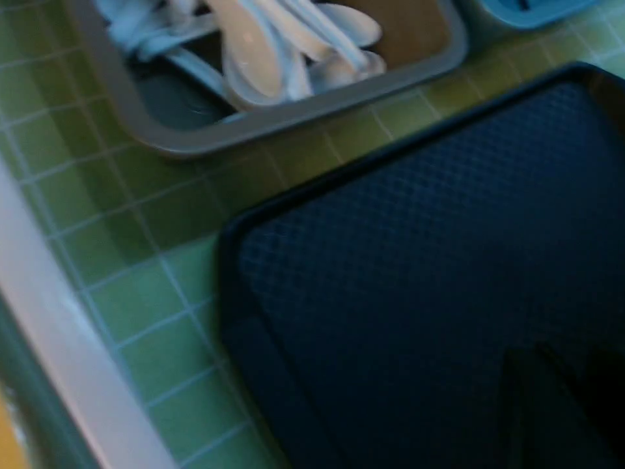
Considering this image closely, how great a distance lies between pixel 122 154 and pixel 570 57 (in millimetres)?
407

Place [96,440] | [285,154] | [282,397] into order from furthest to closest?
1. [285,154]
2. [282,397]
3. [96,440]

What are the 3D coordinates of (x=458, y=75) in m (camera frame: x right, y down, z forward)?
(0.123, -0.135, 0.495)

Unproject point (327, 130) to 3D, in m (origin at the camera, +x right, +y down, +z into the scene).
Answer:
(0.011, -0.078, 0.442)

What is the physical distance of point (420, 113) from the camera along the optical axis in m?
0.471

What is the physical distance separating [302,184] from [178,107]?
101 millimetres

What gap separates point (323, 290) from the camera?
39.5 centimetres

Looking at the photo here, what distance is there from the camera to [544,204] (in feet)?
1.535

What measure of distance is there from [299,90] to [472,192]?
0.516ft

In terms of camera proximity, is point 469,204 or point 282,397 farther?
point 469,204

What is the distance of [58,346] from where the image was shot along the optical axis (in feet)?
0.696

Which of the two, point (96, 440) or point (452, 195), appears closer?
point (96, 440)

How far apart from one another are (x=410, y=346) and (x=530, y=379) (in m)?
0.299

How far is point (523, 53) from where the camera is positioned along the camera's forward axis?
524 mm

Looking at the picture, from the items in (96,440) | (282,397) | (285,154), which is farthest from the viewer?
(285,154)

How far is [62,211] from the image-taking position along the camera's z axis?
1.230 ft

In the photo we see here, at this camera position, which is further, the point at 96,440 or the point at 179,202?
the point at 179,202

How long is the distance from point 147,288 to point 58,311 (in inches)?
6.07

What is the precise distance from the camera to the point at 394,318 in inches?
15.79

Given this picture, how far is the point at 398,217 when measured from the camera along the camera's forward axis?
16.91 inches

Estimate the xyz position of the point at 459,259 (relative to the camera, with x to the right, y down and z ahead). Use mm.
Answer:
(109, 19, 431)

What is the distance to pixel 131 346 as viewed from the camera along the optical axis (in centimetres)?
35.6

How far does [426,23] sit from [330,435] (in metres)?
0.277
